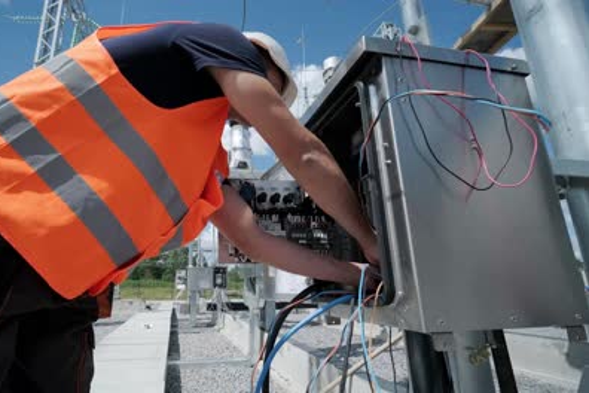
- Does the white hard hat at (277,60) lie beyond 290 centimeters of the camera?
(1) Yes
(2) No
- 2
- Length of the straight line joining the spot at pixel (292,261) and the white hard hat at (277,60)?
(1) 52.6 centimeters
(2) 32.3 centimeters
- 1
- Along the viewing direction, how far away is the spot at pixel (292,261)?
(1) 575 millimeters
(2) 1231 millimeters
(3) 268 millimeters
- 2
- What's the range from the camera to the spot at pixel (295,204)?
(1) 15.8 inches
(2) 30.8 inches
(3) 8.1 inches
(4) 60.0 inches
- 4
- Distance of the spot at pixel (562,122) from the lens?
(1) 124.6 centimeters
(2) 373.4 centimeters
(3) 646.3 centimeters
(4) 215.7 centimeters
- 1
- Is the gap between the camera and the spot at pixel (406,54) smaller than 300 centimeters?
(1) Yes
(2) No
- 1
